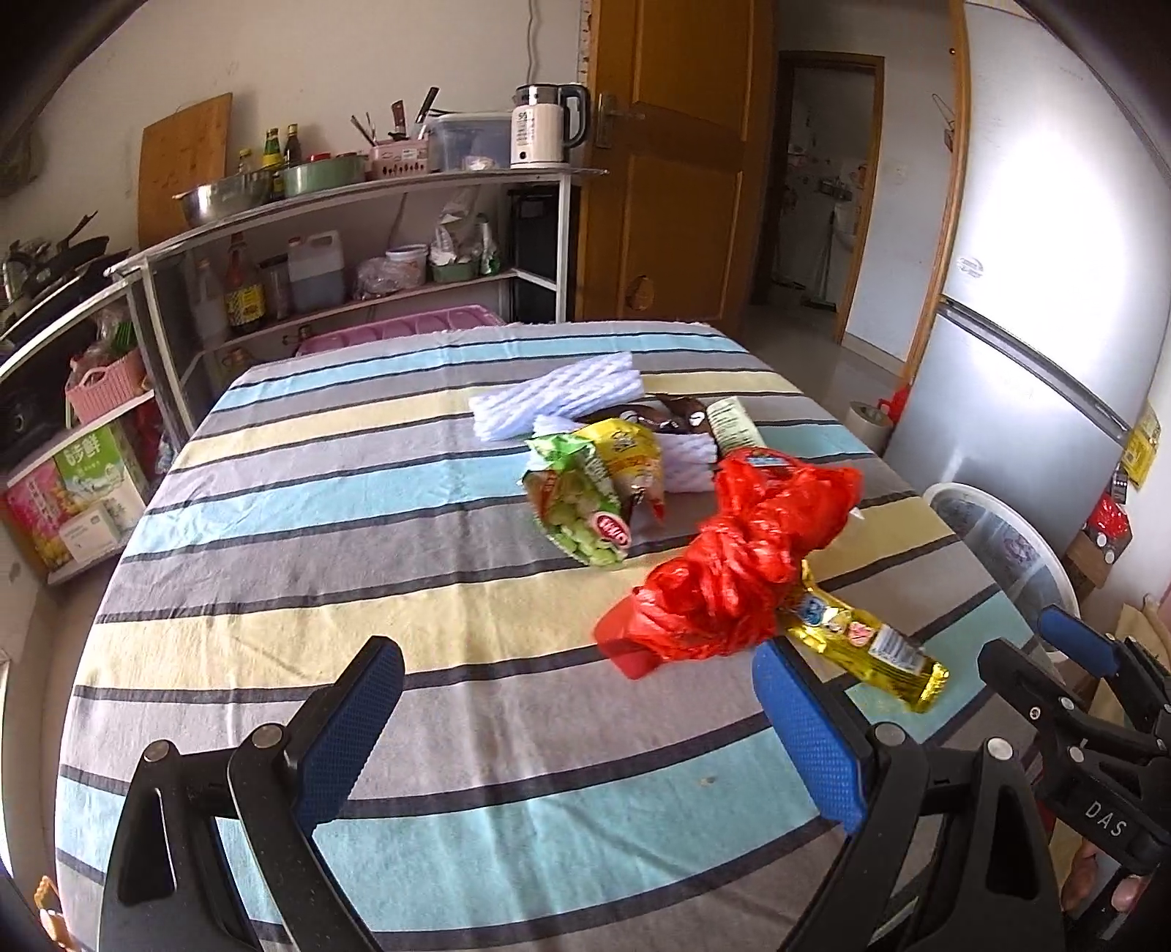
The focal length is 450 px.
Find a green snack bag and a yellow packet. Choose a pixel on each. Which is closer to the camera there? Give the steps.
Green snack bag: pixel (571, 491), depth ≈ 20.2 cm
Yellow packet: pixel (880, 656), depth ≈ 15.5 cm
Depths: 15.5 < 20.2
Closer to the camera: yellow packet
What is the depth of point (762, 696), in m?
0.102
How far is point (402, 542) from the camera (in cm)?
22.3
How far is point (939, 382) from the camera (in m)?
0.649
